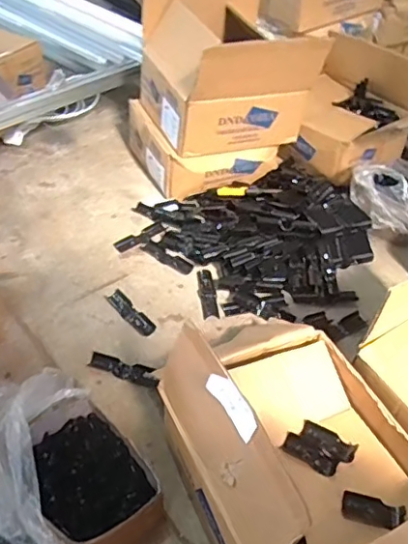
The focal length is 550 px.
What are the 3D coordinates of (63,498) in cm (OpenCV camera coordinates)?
(-19.7, 31.7, 76.8)

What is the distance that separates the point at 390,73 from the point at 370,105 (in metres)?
0.091

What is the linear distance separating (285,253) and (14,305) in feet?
1.790

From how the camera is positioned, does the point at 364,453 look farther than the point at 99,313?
No

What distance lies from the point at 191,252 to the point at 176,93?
1.116ft

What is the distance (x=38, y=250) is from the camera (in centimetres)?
119.7

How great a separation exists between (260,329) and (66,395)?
331 millimetres

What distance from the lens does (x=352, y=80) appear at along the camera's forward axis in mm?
1518

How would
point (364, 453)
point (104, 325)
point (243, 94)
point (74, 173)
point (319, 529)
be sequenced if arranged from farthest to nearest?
point (74, 173), point (243, 94), point (104, 325), point (364, 453), point (319, 529)

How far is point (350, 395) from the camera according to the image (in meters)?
0.843

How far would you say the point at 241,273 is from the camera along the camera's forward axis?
110.9cm

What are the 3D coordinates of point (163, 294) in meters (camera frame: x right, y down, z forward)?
(-0.080, 0.045, 1.108)

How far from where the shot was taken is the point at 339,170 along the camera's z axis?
53.64 inches

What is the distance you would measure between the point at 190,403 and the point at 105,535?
19.2 centimetres

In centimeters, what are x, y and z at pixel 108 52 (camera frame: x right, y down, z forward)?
(-27.5, -63.5, 163.4)

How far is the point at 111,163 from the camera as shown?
1430mm

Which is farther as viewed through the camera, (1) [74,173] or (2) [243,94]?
(1) [74,173]

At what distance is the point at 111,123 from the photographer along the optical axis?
5.236 feet

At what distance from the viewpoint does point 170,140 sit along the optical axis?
1.260 m

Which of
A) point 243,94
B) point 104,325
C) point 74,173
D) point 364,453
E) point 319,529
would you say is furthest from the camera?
point 74,173

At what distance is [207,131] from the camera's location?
122.0cm

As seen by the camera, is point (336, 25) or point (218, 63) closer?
point (218, 63)

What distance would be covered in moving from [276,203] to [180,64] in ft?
1.176
